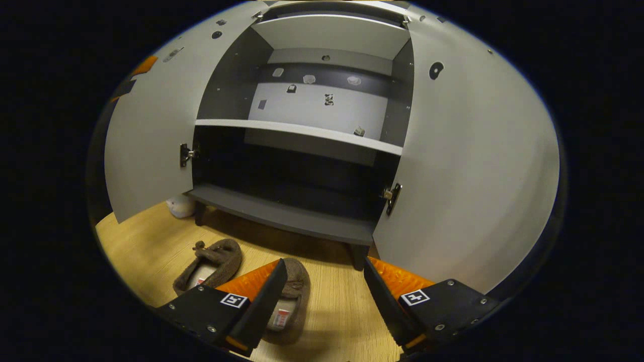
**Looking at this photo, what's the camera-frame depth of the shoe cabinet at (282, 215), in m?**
0.319 m, roughly.

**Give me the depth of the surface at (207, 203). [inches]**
It's 11.8 in away.

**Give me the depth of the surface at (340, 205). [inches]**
It's about 16.7 in away.

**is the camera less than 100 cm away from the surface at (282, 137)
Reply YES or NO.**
YES

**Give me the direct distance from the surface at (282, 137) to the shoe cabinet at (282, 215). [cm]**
It's about 34.7 cm.

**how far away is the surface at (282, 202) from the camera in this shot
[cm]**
It's roughly 37.5 cm from the lens.

